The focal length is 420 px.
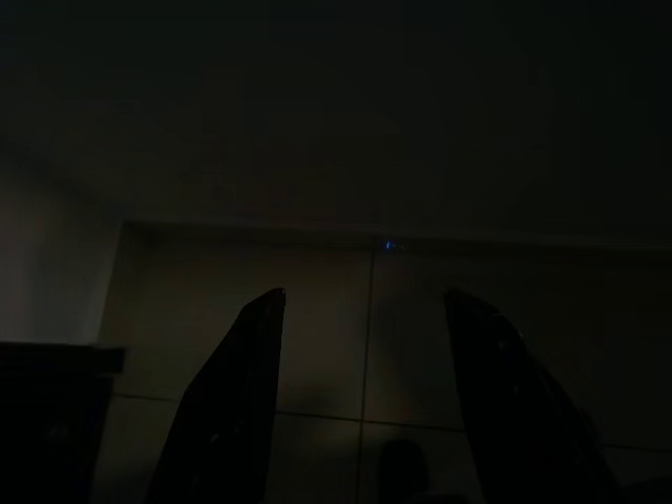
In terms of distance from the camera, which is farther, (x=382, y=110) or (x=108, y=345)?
(x=108, y=345)

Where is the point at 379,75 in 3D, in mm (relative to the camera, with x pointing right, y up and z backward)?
(29, 119, -280)

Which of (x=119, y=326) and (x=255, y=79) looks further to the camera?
(x=119, y=326)

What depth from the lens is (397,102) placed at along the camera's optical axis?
0.307 m

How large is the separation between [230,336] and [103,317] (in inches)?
24.50

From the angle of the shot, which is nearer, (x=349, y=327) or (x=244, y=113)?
(x=244, y=113)

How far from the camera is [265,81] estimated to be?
29.4 cm

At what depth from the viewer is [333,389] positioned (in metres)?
0.629

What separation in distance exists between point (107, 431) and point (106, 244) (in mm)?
290

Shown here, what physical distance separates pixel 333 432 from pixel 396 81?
503 mm

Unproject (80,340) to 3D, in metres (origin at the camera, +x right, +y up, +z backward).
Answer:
(-0.355, -0.122, -0.573)

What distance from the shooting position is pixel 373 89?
296 mm

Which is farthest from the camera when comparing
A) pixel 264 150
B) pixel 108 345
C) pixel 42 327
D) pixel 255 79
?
pixel 108 345

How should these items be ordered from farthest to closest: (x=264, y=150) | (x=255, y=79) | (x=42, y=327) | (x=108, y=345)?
(x=108, y=345) → (x=42, y=327) → (x=264, y=150) → (x=255, y=79)

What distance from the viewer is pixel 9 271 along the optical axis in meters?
0.444

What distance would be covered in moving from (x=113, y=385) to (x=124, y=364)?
0.035 meters

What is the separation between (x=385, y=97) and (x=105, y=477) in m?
0.672

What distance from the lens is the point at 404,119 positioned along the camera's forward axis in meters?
0.328

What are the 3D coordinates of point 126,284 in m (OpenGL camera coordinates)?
(-0.334, -0.051, -0.661)

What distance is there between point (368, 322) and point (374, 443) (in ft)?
0.573

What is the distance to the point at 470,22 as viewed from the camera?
232 millimetres

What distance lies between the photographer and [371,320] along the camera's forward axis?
65.1 cm

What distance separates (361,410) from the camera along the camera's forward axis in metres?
0.618
